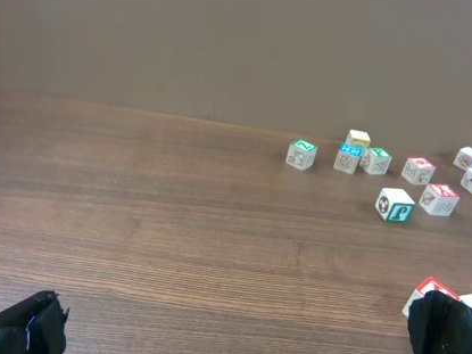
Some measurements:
Where would you grab the cream cube at (417, 172), its left or right side, to pull it out toward the nearest side edge of the image? Right
Someone sees this photo reflected in a mirror. Which half, left or right, should they look at to find the cream cube at (417, 172)? Left
